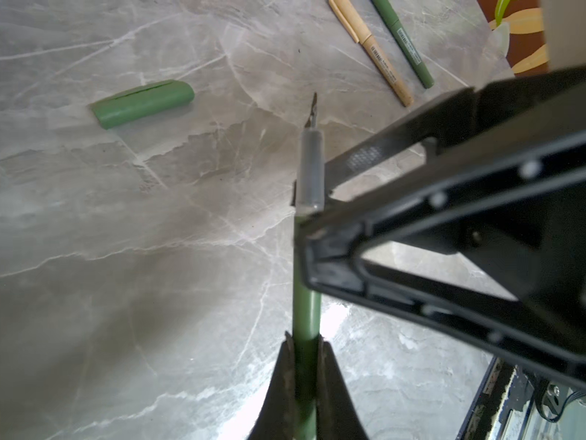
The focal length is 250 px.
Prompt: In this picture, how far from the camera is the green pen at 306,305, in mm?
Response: Somewhere near 90 millimetres.

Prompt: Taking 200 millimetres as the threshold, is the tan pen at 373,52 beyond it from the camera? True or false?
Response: True

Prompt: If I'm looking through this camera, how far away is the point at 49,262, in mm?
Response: Close to 136 millimetres.

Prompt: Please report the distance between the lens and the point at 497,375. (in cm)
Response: 25.9 centimetres or so.

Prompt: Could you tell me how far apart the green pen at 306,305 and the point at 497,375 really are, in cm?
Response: I get 30.5 centimetres.

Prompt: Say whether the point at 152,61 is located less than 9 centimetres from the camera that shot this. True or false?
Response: False

